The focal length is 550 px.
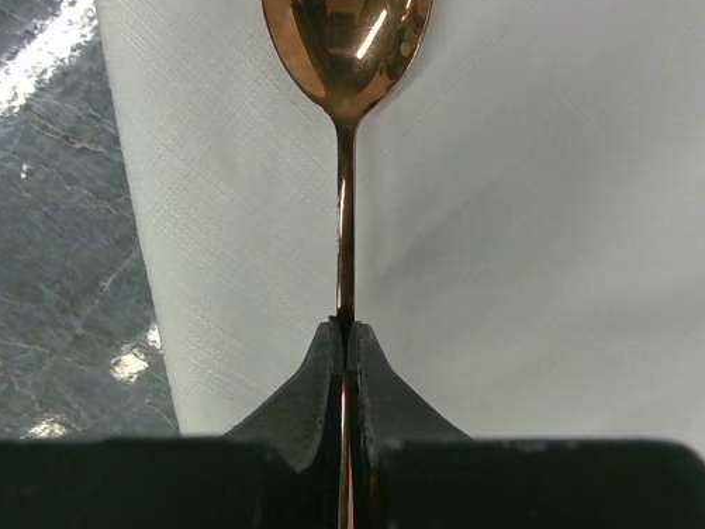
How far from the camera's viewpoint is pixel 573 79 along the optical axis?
0.500ft

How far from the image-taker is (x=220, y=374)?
0.172 meters

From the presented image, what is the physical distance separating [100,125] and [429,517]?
0.144m

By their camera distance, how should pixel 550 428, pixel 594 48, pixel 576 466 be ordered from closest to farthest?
1. pixel 576 466
2. pixel 594 48
3. pixel 550 428

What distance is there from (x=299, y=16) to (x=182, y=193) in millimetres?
60

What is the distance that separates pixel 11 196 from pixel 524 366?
0.163 m

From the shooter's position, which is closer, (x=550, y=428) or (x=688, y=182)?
(x=688, y=182)

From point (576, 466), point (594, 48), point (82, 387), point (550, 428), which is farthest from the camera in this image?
point (550, 428)

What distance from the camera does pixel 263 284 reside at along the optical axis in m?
0.164

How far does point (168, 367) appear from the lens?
6.72 inches

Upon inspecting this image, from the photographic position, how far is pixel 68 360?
167 millimetres

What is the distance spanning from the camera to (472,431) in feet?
0.625

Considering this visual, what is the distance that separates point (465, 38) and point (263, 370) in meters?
0.114

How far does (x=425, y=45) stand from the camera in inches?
5.73

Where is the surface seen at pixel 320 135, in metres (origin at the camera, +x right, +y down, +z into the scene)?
(-0.009, -0.035, 0.151)

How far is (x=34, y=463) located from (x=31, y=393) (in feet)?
0.526

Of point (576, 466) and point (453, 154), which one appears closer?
point (576, 466)

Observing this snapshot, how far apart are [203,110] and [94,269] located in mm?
56

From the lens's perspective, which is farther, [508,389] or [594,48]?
[508,389]

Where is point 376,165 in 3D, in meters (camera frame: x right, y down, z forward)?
(0.007, -0.028, 0.155)

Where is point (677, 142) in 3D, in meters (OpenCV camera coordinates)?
(0.097, -0.036, 0.162)

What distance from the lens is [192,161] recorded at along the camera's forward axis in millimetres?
149

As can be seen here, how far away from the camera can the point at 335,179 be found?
155mm
